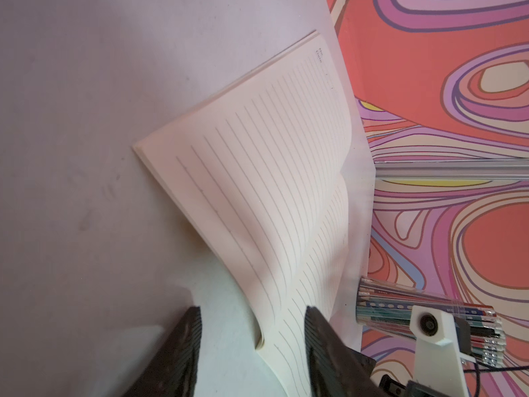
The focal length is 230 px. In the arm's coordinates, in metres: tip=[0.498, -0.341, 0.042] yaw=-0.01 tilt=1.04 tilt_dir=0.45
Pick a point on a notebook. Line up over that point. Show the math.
Notebook: at (246, 160)
Spot straight below the gripper: (213, 304)
Error right in the picture ≈ 0.021 m
Error up in the picture ≈ 0.065 m
Picture right, in the arm's axes = (cos(yaw), sin(yaw)) = (cos(-0.01), sin(-0.01)) = (1.000, -0.010)
Picture up, in the arm's axes = (-sin(yaw), cos(yaw)) = (0.010, 1.000)
Move = error right × picture right + error up × picture up = 0.021 × (1.000, -0.010) + 0.065 × (0.010, 1.000) = (0.022, 0.065) m
New position = tip + move = (0.498, -0.341) + (0.022, 0.065) = (0.520, -0.276) m
Distance to move = √(0.022² + 0.065²) = 0.069 m
Lined up to begin with (within 0.02 m)? 0.069 ≥ 0.02, so no
